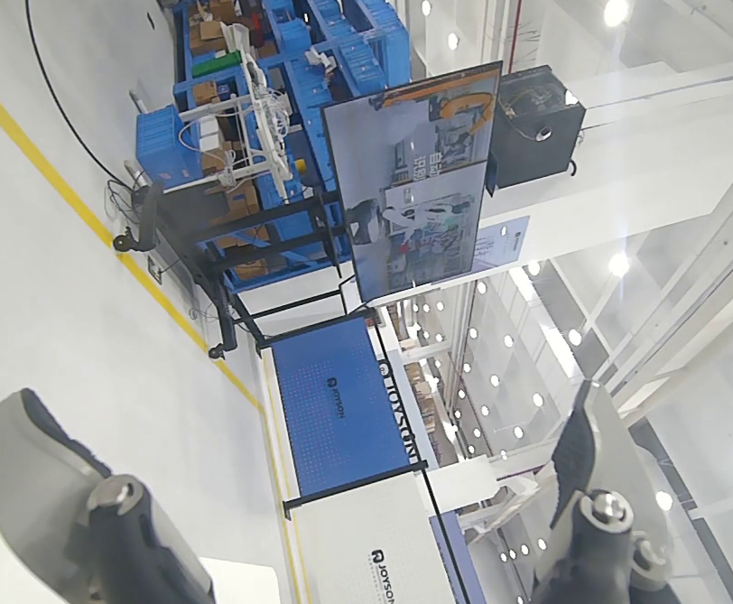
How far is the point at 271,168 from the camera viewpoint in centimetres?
246.6

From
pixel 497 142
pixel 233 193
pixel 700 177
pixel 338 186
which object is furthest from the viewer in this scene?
pixel 700 177

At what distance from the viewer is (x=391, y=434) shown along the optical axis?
3.221 meters

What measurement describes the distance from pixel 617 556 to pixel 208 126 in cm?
310.9

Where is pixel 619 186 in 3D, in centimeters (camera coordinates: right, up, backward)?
(198.1, 90.5, -346.5)

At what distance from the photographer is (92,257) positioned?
5.679 ft

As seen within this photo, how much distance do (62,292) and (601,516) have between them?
173.2 cm

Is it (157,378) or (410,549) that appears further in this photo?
(410,549)

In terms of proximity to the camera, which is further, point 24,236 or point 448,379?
point 448,379

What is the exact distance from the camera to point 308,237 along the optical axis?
2602mm

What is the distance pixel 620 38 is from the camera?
4.634m

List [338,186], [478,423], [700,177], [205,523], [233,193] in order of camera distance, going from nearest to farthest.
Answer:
[205,523]
[338,186]
[233,193]
[700,177]
[478,423]

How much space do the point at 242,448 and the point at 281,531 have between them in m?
0.716

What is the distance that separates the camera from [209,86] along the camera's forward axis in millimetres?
3364

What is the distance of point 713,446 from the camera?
5.129 meters

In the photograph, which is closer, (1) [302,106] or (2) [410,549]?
(2) [410,549]

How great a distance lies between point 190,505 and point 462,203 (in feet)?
6.860

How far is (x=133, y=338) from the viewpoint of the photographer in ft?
5.924

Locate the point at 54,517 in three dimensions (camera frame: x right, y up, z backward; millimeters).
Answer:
(-60, -40, -75)

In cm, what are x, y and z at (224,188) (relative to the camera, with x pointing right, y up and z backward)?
(-77.8, 61.7, -248.4)

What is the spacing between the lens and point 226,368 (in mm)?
2854

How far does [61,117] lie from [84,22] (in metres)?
0.938

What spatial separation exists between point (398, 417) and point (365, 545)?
3.201 feet
